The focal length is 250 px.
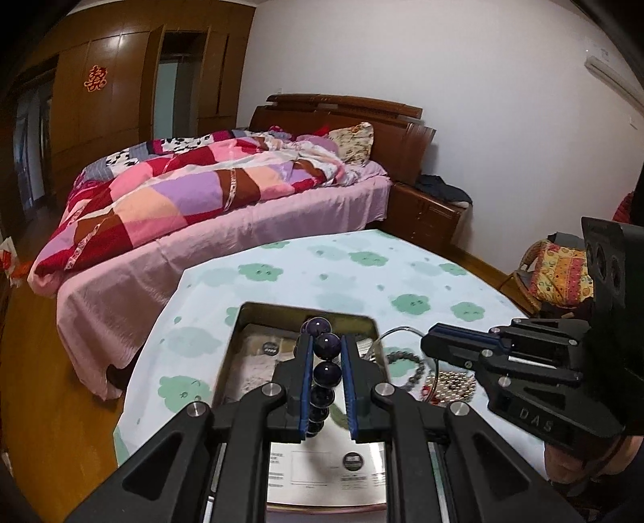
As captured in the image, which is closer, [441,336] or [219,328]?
[441,336]

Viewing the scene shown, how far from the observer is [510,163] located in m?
1.265

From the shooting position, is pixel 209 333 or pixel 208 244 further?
pixel 208 244

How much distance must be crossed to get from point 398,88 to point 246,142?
1.348 metres

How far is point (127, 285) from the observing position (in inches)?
22.09

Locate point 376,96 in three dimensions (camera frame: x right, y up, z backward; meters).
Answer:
(0.450, 1.564, -1.683)

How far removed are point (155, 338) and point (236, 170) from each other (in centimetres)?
88.3

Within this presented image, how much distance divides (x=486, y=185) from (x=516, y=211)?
0.975ft

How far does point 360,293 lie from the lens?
36.6 centimetres

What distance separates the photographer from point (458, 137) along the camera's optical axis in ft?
4.735

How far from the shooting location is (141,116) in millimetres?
1799

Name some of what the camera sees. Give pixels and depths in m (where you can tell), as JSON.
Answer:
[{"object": "tin", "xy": [238, 342]}, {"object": "cloud-patterned counter", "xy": [362, 266], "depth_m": 0.419}, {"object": "dark purple bead bracelet", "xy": [323, 372]}]

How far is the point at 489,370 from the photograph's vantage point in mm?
106

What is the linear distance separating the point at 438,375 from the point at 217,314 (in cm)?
27.5

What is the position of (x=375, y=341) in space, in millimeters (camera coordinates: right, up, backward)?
(53, -66, -250)

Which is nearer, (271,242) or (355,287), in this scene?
(355,287)

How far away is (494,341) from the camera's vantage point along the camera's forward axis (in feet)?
0.424

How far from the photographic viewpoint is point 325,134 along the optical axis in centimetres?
175.3
